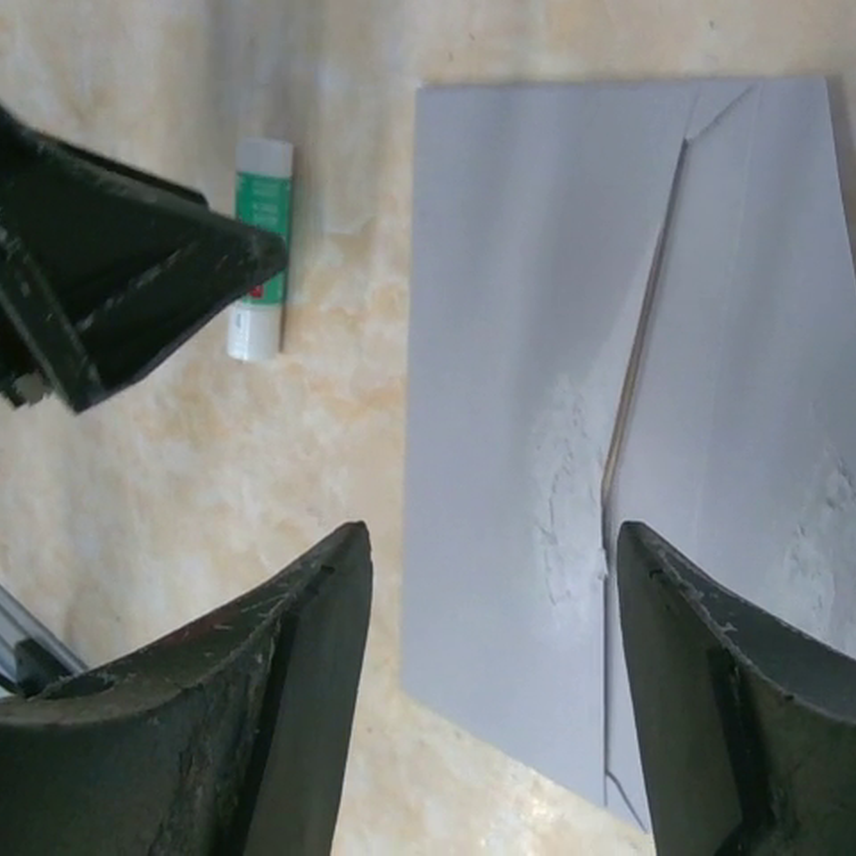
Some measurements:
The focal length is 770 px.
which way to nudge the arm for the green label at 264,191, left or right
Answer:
left
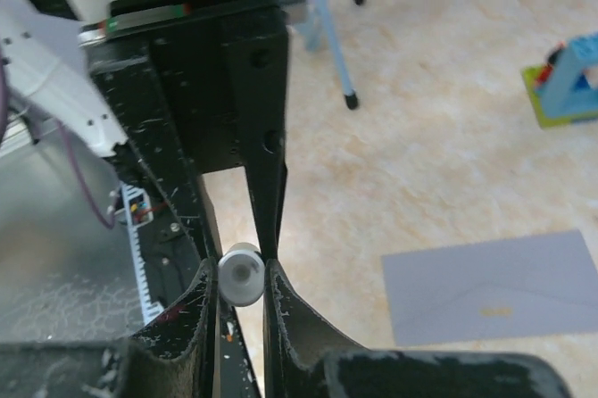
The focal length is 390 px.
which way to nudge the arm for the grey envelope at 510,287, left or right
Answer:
right
